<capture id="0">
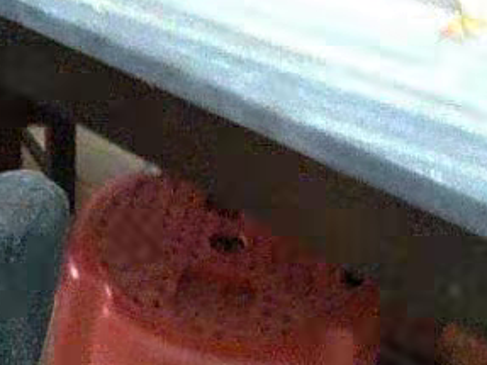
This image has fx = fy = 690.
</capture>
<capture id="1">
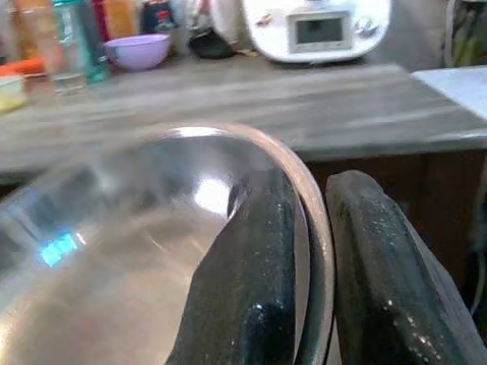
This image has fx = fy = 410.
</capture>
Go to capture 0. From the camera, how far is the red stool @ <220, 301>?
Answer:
Approximately 23.1 inches.
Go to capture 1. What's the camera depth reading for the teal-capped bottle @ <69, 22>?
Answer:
I'd estimate 28.8 inches.
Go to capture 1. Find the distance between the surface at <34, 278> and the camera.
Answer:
Its depth is about 7.2 inches.
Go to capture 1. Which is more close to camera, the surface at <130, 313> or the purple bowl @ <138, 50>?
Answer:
The surface at <130, 313> is closer.
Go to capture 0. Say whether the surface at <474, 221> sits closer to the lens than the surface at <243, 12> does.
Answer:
yes
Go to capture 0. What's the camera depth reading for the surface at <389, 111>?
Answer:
The camera is 13.0 inches from the surface at <389, 111>.
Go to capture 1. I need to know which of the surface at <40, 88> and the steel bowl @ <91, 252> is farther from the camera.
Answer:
The surface at <40, 88>.
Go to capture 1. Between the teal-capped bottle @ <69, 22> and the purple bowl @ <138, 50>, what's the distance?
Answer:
Roughly 6.2 inches in a straight line.
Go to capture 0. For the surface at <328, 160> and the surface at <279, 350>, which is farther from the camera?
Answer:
The surface at <279, 350> is deeper.
